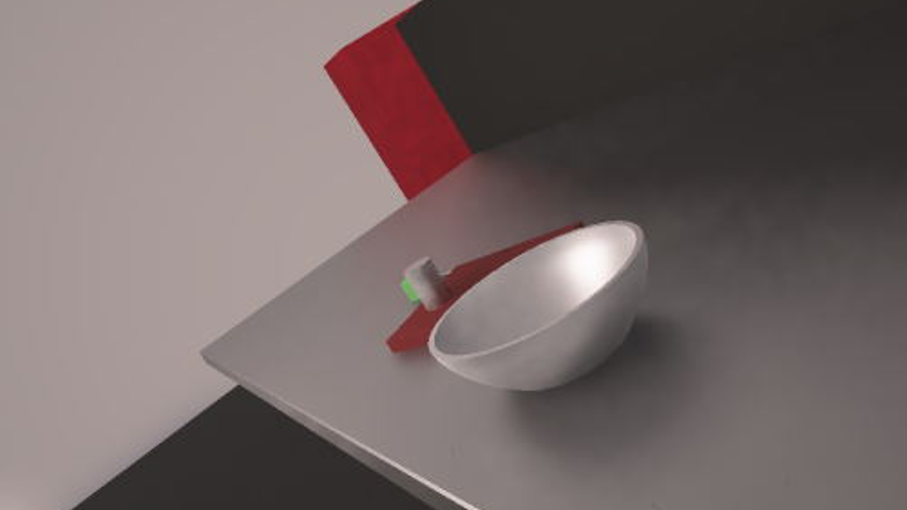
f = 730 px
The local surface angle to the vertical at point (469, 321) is 25 deg.
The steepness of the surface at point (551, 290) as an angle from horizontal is 52 deg.
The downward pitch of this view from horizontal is 13 deg.
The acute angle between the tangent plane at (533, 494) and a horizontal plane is 0 deg.
